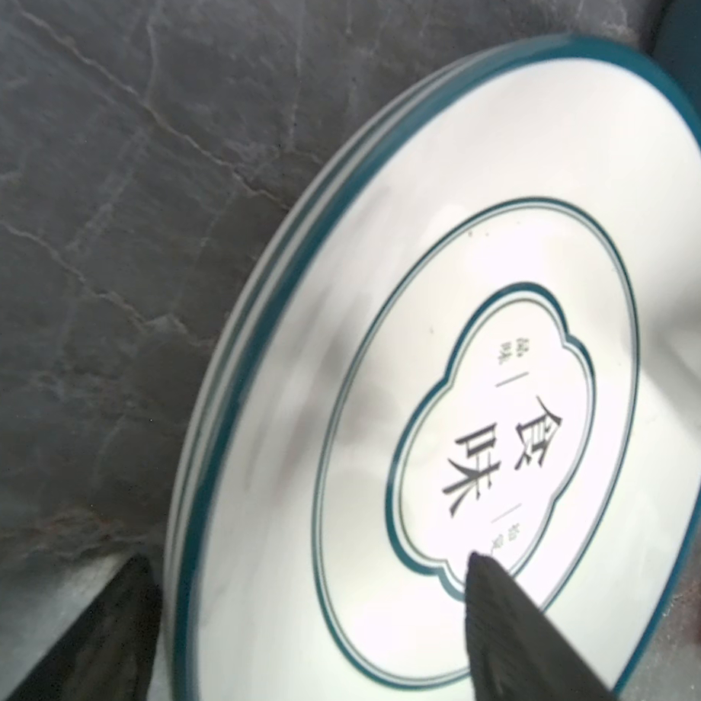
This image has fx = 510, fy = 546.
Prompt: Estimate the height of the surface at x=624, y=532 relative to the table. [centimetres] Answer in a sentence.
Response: The surface at x=624, y=532 is 2 cm above the table.

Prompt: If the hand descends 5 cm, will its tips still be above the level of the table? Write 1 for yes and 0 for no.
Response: 0

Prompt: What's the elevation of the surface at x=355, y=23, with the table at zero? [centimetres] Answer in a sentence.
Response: Relative to the table, the height of the surface at x=355, y=23 is 0 cm.

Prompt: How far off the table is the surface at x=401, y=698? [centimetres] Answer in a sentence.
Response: Measured up from the table, the surface at x=401, y=698 is at 2 cm.

